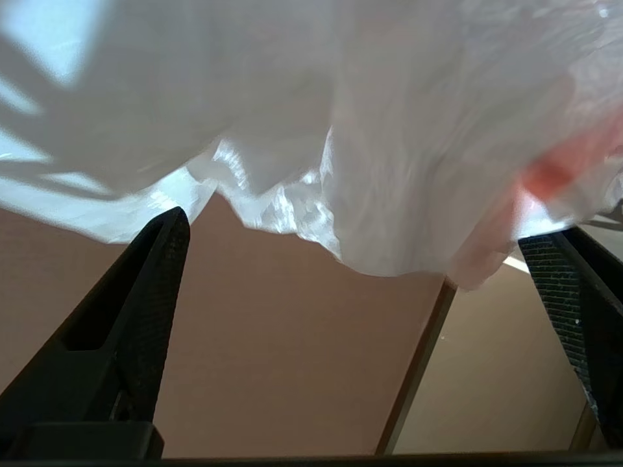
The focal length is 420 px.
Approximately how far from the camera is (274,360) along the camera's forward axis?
1.316 feet

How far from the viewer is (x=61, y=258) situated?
30.2cm

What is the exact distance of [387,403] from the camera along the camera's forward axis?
49.7 centimetres

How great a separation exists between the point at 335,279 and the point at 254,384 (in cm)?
12.8

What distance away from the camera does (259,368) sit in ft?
1.29

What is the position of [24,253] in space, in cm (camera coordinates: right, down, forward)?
(-19.8, 1.4, 29.0)

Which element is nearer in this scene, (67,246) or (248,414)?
(67,246)

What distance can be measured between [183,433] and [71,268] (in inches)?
6.64

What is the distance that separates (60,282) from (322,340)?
0.784 ft

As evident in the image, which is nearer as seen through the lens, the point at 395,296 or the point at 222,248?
the point at 222,248

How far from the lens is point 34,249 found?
0.29 meters

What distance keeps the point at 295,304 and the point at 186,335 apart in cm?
10.6

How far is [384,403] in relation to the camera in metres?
0.49

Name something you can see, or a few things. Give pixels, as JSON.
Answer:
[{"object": "new bag", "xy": [365, 130]}]

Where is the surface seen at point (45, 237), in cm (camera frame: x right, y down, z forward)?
(-18.7, 0.3, 29.6)

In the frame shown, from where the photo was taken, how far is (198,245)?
1.153ft

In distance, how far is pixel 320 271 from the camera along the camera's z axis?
41.9 cm

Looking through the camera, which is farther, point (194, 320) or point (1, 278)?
point (194, 320)
